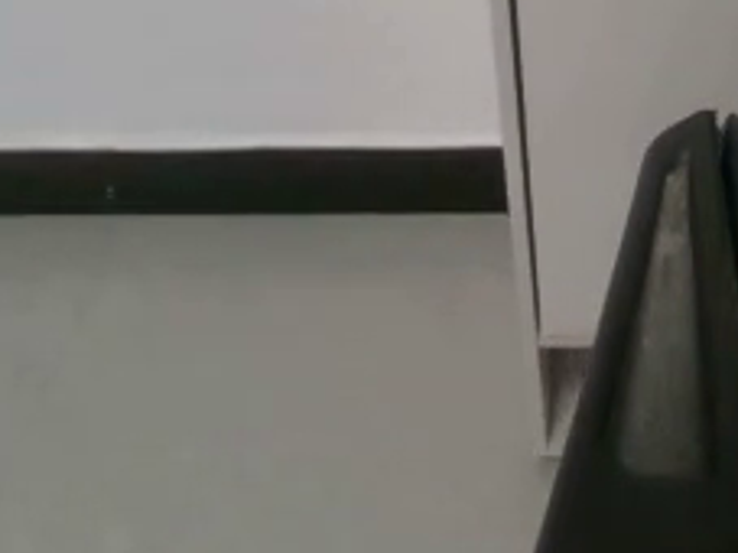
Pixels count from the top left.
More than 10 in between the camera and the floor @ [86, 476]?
yes

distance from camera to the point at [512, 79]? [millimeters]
459 mm

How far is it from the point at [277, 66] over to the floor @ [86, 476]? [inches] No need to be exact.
12 in

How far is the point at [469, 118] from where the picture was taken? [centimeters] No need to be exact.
80 cm

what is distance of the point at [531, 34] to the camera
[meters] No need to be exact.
0.44 m

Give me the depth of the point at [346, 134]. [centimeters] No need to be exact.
83 cm

